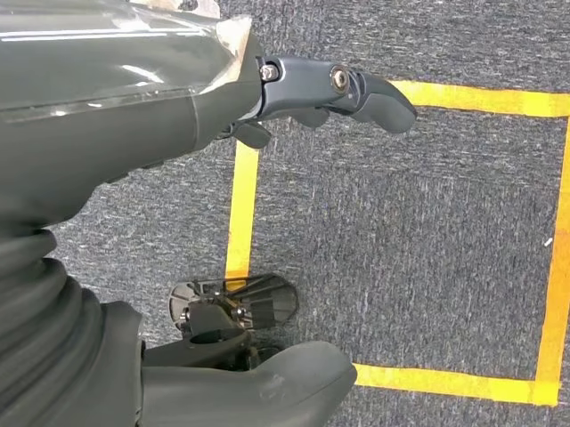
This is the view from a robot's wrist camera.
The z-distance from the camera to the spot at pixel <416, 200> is 465mm.
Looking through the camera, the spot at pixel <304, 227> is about 480mm away.
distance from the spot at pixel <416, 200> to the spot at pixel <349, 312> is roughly 164mm
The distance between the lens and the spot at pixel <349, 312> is 480mm.
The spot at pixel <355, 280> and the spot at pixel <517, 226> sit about 215mm from each other.
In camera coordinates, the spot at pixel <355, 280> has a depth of 477mm.
